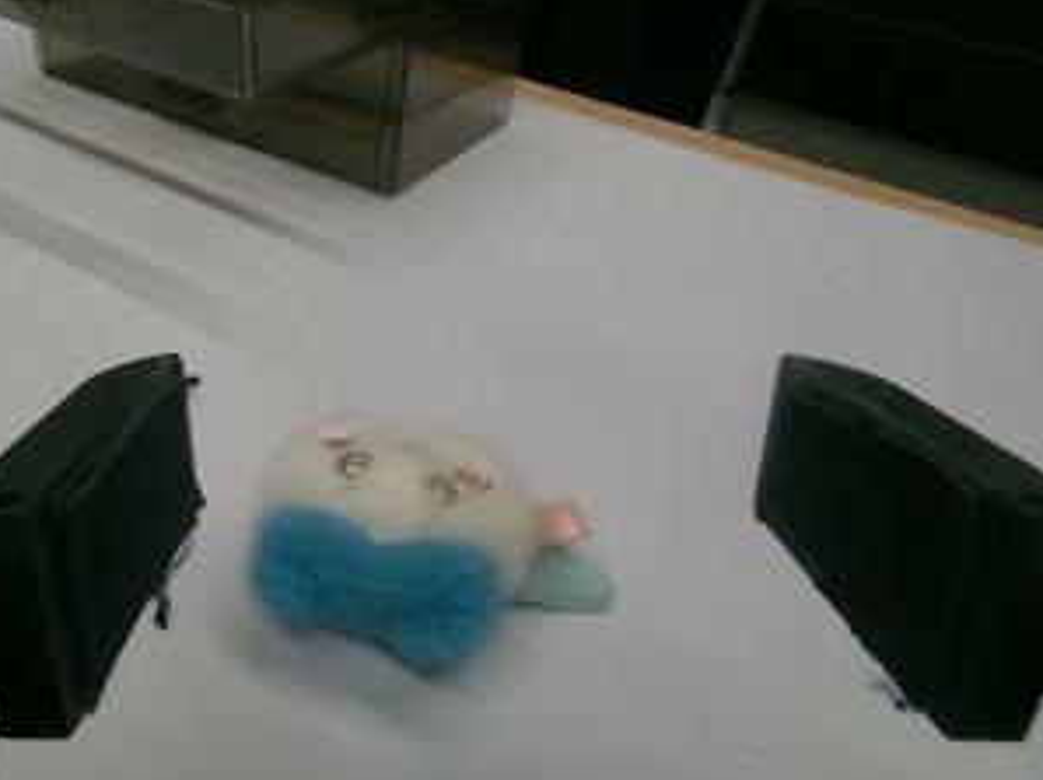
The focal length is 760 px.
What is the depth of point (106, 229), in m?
0.30
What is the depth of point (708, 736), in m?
0.17
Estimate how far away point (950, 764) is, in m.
0.17
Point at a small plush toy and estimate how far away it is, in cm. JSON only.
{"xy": [407, 540], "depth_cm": 16.4}
